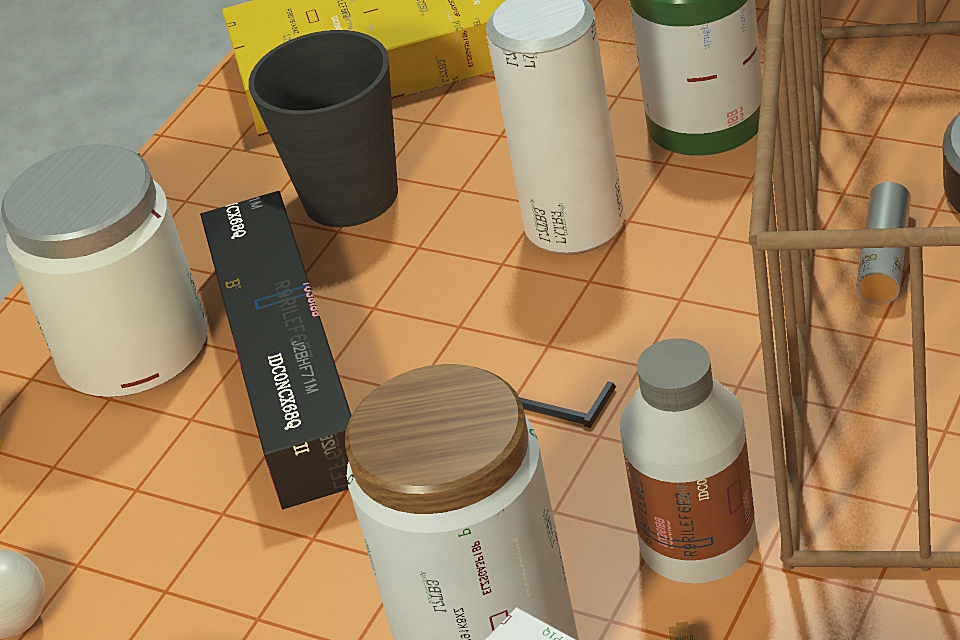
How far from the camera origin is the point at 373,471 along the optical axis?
2.511ft

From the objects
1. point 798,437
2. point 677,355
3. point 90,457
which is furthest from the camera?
point 90,457

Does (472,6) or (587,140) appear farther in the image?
(472,6)

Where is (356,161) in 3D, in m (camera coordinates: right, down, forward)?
(-0.065, -0.083, 1.086)

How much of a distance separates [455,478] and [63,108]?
5.997 ft

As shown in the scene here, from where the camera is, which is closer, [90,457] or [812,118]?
[90,457]

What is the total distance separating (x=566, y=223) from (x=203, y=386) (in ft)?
0.66

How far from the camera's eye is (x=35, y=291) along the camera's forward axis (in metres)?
1.00

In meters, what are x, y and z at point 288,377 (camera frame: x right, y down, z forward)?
(-0.091, 0.027, 0.978)

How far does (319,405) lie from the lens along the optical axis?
3.148ft

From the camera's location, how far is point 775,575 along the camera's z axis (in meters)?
0.89

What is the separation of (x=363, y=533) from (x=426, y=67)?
45.7cm

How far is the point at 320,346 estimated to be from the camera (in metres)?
0.99

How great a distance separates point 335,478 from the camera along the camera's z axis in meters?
0.96

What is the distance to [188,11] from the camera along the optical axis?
102.64 inches

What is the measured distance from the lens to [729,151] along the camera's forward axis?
1114 millimetres

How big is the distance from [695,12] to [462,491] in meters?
0.39
